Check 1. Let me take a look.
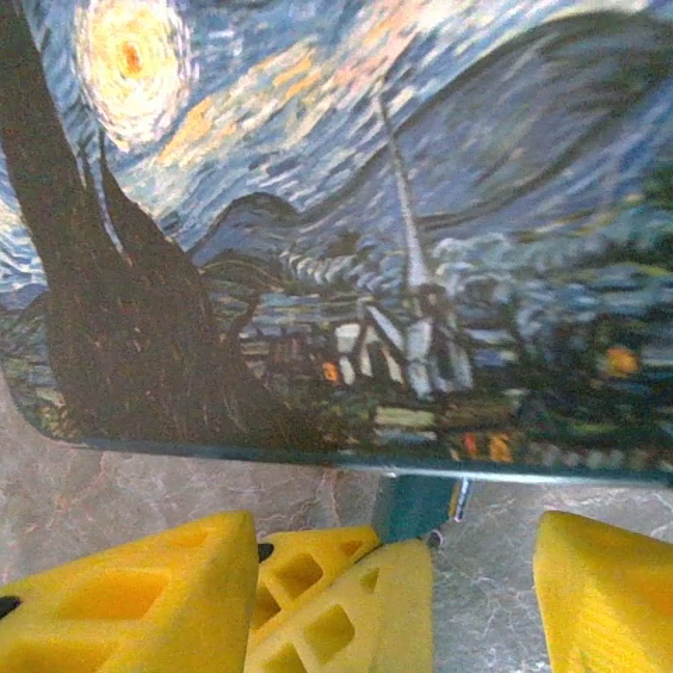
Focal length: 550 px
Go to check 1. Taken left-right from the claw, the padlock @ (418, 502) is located 0.5 cm to the right.
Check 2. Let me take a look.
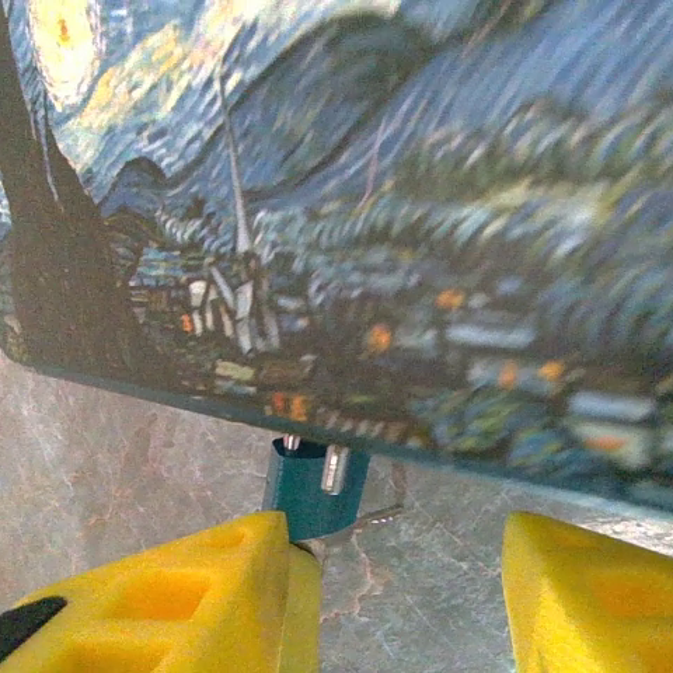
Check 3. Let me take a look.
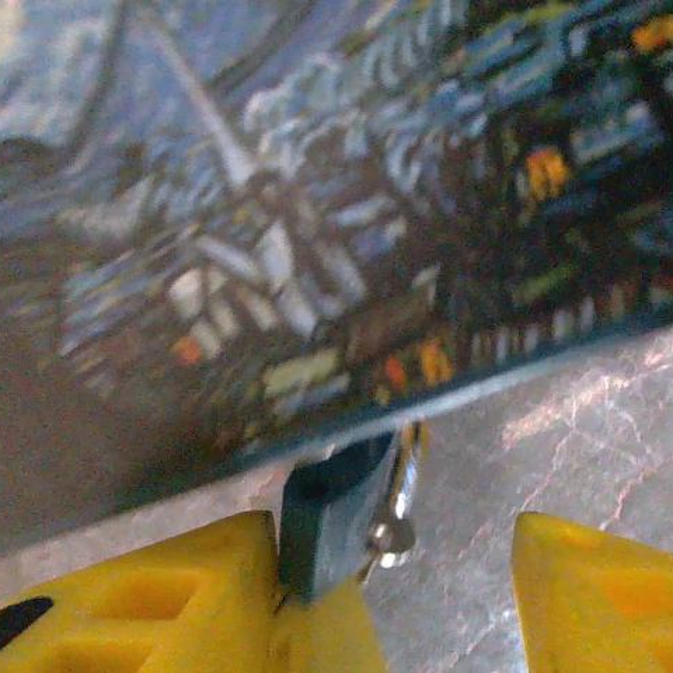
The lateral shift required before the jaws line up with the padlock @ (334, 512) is 1.0 cm to the left.
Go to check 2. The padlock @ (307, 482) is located 3.9 cm from the end effector's fingertips.
